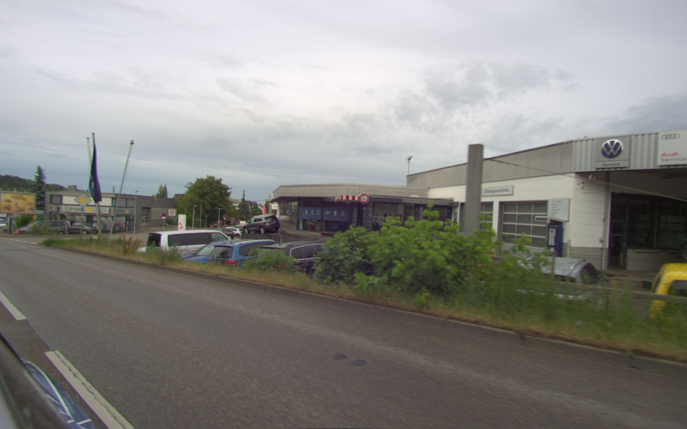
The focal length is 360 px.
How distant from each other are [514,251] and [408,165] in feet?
89.5

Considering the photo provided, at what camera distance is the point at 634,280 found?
4.67 metres

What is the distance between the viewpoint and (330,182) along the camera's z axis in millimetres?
28155

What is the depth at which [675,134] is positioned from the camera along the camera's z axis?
43.1 ft

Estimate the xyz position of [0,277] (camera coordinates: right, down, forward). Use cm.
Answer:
(-849, 158, 899)

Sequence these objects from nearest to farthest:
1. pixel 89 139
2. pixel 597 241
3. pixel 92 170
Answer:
pixel 597 241 → pixel 92 170 → pixel 89 139

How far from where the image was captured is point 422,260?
600 cm

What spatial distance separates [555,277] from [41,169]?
85933mm

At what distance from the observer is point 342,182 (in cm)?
2734

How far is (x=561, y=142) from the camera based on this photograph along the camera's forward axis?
637 inches

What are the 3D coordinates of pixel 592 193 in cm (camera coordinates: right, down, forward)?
(1127, -83, 1583)

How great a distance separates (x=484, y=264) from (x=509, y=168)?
50.2 feet

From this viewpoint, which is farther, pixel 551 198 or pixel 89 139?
pixel 89 139

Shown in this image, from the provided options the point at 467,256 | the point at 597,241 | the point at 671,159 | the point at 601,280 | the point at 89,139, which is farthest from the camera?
the point at 89,139

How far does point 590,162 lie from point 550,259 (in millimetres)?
12022

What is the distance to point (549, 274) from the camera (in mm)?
5708

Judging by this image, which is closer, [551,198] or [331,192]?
[551,198]

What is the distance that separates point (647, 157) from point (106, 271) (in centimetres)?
1925

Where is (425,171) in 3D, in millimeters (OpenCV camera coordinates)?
(7112, -3327, 29195)

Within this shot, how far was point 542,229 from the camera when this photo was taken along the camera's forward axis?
26116 millimetres

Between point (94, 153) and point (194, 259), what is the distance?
1503 centimetres

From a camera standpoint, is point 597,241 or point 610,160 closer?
point 610,160

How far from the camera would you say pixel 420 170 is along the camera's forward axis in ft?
97.9
